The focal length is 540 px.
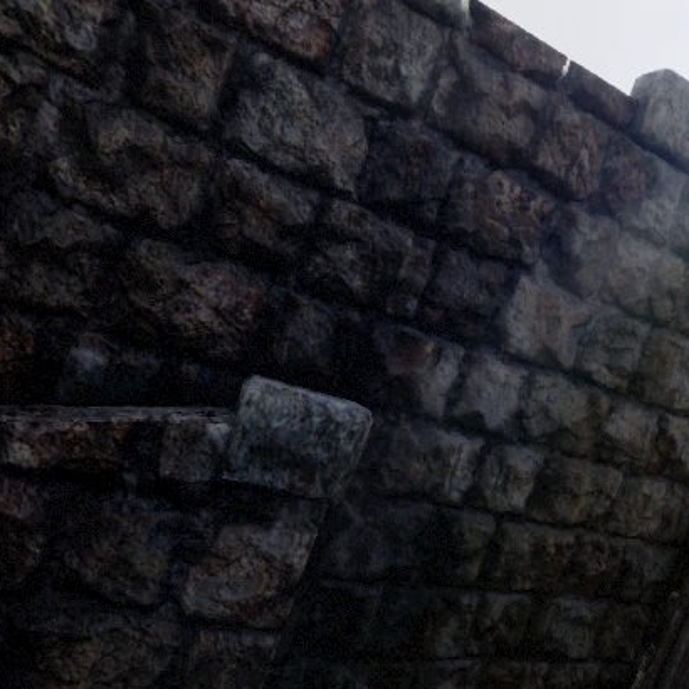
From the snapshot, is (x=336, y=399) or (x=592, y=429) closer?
(x=336, y=399)

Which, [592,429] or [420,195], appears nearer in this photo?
[420,195]

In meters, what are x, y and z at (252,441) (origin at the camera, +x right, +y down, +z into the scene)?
(-0.33, 0.36, 2.00)

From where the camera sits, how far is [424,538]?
2.65 meters

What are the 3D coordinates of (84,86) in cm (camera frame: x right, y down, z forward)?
(-91, -91, 202)

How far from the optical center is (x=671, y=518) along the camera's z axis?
3.20 metres

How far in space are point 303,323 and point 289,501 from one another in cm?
73

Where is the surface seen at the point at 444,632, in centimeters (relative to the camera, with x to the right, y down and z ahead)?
(54, 154, 279)

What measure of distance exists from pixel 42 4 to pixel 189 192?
2.43ft

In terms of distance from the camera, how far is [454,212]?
2.43m

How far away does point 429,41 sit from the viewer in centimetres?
228

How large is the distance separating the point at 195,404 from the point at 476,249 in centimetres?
143

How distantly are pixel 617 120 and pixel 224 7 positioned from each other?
6.12ft

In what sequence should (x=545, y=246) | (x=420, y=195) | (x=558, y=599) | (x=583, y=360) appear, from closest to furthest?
(x=420, y=195), (x=545, y=246), (x=583, y=360), (x=558, y=599)

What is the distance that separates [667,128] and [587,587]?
2587mm

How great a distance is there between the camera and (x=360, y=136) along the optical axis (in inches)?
88.8

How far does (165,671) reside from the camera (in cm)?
209

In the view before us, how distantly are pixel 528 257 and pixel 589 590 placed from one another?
6.76 feet

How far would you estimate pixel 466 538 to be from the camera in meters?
2.75

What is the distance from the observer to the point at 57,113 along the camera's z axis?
2005 millimetres

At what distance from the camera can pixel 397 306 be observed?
2.40 meters

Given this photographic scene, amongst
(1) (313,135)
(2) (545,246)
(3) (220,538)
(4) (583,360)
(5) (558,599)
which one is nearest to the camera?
(3) (220,538)

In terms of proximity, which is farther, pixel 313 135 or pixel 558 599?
pixel 558 599
